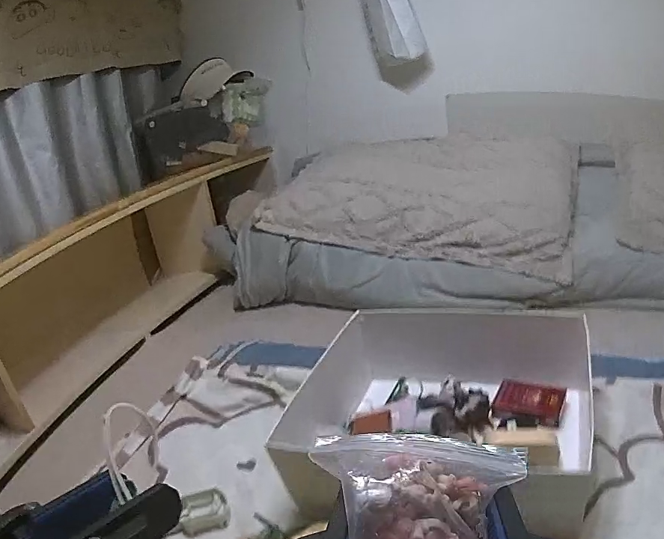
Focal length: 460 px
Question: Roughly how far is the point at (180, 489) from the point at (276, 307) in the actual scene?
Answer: It's about 55.2 cm.

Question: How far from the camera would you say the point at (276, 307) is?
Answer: It's 103.8 cm away.

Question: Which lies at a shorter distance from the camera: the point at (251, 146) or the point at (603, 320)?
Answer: The point at (603, 320) is in front.

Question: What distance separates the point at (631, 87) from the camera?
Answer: The depth is 98.3 cm.

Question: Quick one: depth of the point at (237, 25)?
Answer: 135.3 cm.

